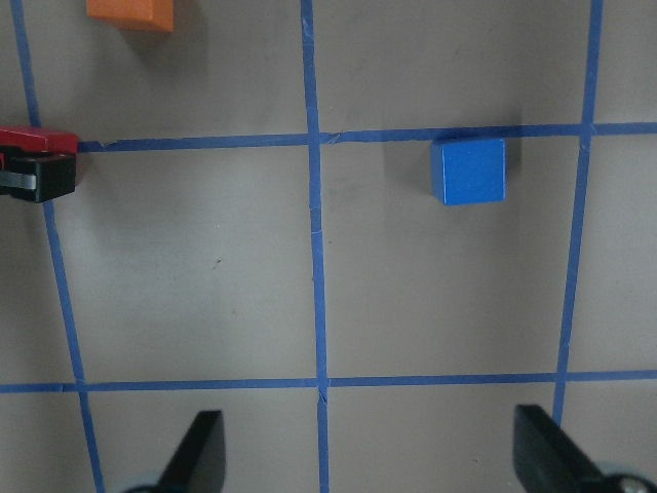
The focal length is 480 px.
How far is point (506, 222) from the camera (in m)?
0.436
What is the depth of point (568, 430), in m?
0.492
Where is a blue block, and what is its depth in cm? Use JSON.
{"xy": [468, 168], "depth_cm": 37.5}
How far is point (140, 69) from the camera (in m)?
0.407
